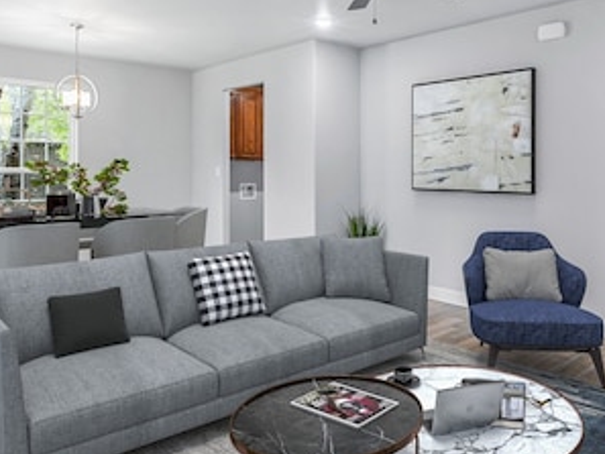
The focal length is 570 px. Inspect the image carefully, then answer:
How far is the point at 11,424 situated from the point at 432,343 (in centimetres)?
284

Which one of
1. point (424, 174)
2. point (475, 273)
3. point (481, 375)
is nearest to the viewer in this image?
point (481, 375)

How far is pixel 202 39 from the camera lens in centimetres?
597

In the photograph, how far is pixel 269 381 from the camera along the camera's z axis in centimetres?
310

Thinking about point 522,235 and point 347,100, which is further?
point 347,100

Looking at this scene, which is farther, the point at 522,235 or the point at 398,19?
the point at 398,19

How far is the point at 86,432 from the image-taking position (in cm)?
255

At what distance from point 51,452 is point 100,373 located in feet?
1.20

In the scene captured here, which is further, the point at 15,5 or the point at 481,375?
the point at 15,5

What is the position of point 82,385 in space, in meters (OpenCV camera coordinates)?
(-0.93, 0.67, 2.64)

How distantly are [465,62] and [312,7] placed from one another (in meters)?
1.57

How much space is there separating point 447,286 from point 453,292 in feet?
0.32

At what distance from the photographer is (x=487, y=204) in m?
5.14

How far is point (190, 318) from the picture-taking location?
348cm

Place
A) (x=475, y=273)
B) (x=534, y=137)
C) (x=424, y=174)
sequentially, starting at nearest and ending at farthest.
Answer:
(x=475, y=273) < (x=534, y=137) < (x=424, y=174)

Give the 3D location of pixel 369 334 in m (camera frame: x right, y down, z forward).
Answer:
(0.42, 0.64, 3.53)

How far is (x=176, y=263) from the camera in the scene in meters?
3.52

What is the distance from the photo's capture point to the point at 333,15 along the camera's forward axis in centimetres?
492

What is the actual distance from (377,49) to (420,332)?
3.48 m

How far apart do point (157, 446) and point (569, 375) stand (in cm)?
250

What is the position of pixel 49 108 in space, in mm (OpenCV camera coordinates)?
(-2935, -1424, 6905)

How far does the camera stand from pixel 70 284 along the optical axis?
3.11 m

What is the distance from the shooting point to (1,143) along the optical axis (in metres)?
6.60
